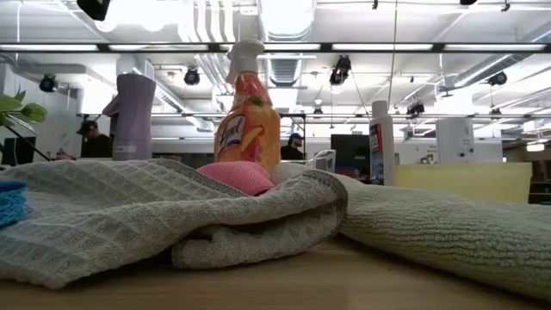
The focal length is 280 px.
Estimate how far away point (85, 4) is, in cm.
45.0
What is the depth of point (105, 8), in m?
0.483
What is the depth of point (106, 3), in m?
0.482
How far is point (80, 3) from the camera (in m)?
0.450
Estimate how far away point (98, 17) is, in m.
0.475
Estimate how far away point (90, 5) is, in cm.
47.1
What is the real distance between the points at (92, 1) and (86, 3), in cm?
1.6
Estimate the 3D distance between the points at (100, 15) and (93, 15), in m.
0.010
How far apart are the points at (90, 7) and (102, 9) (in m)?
0.032
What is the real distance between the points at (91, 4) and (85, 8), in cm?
2.9
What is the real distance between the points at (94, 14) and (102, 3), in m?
0.029
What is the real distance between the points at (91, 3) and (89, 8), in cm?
2.8
